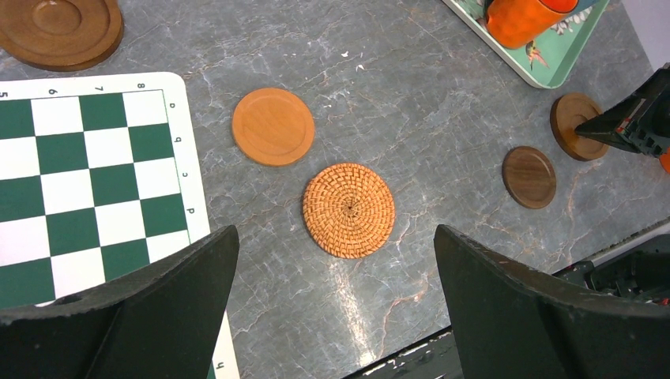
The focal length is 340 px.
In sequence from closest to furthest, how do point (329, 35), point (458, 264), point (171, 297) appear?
1. point (171, 297)
2. point (458, 264)
3. point (329, 35)

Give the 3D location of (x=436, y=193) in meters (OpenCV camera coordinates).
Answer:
(0.119, 0.002, 0.426)

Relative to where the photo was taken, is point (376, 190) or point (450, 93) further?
point (450, 93)

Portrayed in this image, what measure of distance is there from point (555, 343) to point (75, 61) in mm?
421

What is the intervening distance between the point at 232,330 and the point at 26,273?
177 mm

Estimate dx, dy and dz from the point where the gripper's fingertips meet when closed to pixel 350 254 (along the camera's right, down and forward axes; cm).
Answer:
(1.3, 5.0, 22.0)

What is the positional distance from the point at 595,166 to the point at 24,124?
0.715 metres

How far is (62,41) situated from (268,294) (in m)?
0.315

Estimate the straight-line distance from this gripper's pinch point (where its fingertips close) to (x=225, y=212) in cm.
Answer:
22.6

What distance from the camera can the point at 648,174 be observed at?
560 millimetres

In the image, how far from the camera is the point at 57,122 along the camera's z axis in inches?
12.40

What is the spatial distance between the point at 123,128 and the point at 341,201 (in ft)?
0.756

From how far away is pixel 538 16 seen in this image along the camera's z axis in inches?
17.40

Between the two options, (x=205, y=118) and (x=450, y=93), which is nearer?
(x=205, y=118)

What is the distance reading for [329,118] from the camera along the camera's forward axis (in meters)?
0.403

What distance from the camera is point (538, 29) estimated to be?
1.525 feet

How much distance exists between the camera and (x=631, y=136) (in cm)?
42.5

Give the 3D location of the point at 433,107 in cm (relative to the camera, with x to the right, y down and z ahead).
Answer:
(12.3, -11.1, 45.2)

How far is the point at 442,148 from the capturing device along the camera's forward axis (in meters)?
0.443

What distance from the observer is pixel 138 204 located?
321mm

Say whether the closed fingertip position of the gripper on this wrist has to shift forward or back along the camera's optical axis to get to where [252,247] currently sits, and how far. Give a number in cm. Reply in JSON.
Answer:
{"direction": "forward", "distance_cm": 19.6}

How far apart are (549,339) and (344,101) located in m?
0.374

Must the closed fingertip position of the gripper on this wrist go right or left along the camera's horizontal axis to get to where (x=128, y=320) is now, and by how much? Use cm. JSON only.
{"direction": "left", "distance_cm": 4.3}

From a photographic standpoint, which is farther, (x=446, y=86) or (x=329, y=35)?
(x=446, y=86)

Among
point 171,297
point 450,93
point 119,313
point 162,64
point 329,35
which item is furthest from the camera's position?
point 450,93

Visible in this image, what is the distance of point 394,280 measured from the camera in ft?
1.263

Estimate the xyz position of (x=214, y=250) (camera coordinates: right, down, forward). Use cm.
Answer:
(-4.4, 2.1, 11.9)
